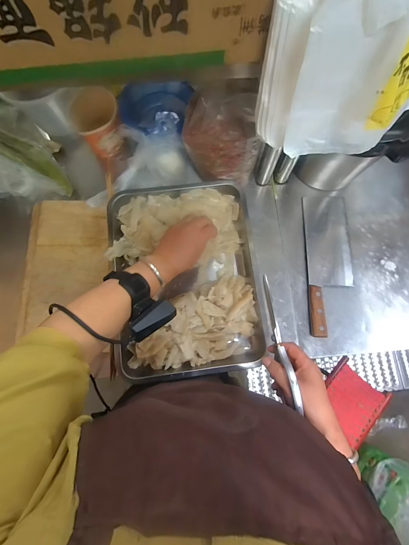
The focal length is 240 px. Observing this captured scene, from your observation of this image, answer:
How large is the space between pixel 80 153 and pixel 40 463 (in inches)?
29.22

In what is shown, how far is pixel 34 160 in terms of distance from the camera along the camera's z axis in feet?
1.921

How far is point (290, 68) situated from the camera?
28.7 cm

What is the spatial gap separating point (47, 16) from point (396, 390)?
1.813m

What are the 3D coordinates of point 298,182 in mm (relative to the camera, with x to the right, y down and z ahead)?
(248, -234, 641)

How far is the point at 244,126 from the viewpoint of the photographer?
1.407ft

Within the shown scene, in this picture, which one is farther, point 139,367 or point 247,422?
point 139,367

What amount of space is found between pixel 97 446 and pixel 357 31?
0.425m

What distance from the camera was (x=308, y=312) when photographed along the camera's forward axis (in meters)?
0.551

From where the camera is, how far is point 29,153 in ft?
1.910

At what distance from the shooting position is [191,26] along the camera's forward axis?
10.87 inches

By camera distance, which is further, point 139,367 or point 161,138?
point 161,138

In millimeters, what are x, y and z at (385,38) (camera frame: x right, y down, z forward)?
(173, -221, 238)

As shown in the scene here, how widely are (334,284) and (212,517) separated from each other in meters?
0.550

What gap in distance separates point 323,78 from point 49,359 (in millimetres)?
407

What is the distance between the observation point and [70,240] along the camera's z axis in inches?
21.69

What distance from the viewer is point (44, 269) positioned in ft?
1.740

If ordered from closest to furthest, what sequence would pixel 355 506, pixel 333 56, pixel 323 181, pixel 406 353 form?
pixel 355 506
pixel 333 56
pixel 323 181
pixel 406 353

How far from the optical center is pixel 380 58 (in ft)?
0.828

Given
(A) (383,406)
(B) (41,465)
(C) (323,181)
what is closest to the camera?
(B) (41,465)

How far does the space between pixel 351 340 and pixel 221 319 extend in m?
0.306

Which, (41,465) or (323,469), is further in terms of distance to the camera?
(323,469)

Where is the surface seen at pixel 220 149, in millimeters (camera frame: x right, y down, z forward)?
(30, -224, 456)
